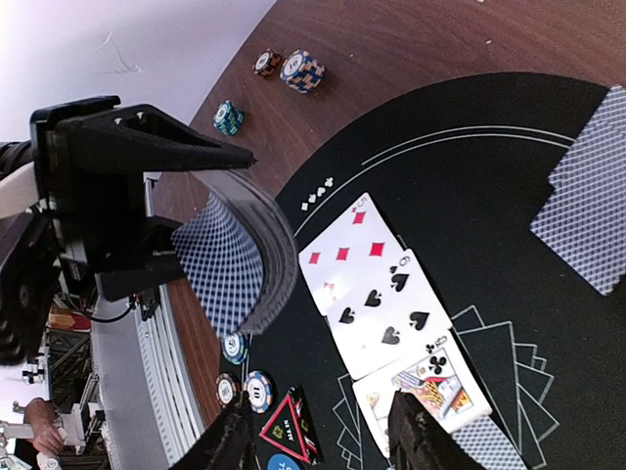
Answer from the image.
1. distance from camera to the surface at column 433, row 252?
Looks like 8.2in.
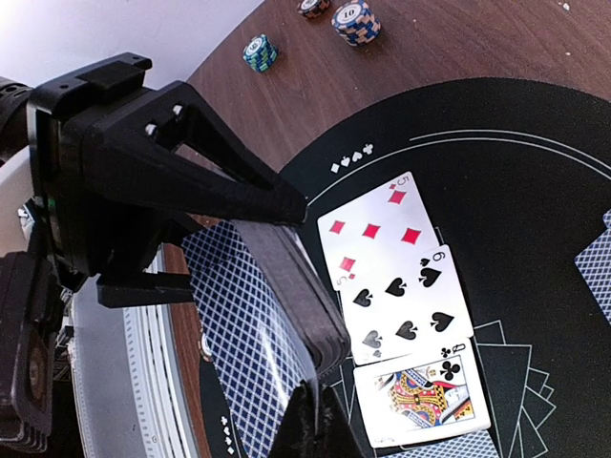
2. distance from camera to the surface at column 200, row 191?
Looks like 3.8in.
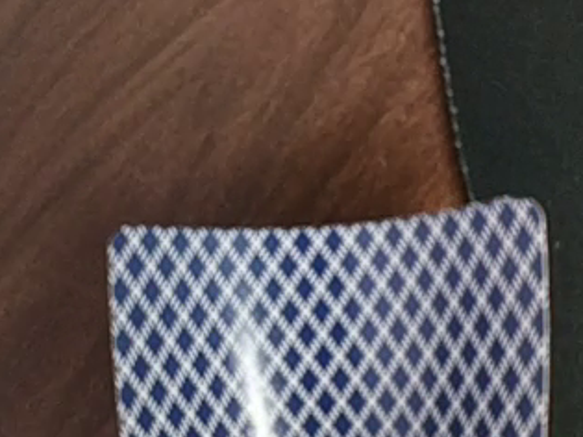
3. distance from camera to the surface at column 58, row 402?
Looks like 4.7in.
